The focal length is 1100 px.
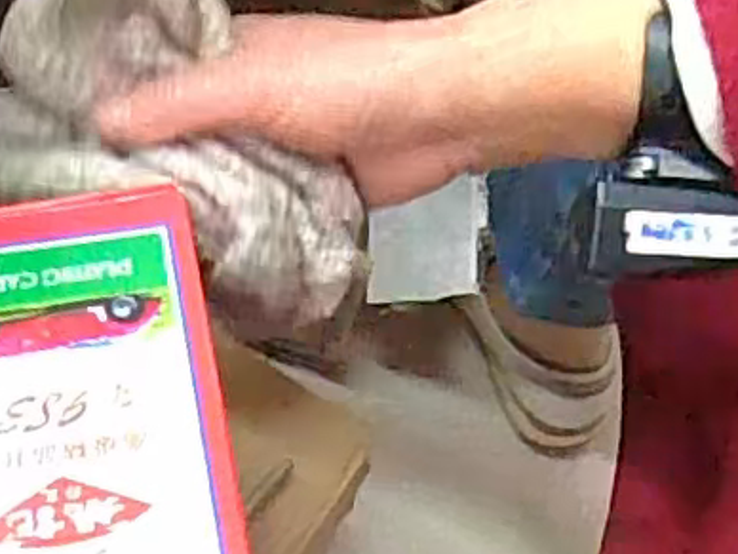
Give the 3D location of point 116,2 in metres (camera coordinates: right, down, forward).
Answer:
(-0.080, -0.087, 0.344)

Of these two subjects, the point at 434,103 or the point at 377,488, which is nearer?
the point at 434,103

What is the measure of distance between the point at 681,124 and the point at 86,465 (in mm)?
207

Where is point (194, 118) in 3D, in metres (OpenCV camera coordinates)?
(-0.056, -0.050, 0.349)

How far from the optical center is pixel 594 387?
0.737 meters

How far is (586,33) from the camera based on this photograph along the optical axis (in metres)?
0.349

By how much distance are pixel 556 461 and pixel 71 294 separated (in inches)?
21.35

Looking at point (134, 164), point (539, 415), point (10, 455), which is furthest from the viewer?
point (539, 415)

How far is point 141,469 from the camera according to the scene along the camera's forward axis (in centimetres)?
28.9

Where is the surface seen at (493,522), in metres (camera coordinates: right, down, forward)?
(0.087, 0.174, 0.789)

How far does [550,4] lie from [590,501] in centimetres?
50.7

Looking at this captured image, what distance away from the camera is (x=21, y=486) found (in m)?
0.284

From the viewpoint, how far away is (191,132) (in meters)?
0.352

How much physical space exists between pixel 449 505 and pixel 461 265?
0.741ft

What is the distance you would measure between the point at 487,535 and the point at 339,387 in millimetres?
148

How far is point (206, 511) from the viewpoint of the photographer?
28.4 centimetres

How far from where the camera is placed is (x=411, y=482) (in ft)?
2.608

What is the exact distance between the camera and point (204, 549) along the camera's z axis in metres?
0.278

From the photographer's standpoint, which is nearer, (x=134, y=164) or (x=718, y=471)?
(x=134, y=164)

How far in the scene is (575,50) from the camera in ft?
1.144

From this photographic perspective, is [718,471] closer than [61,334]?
No

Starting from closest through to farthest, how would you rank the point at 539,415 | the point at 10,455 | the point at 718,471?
the point at 10,455 → the point at 718,471 → the point at 539,415

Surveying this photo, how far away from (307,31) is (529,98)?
0.246 ft
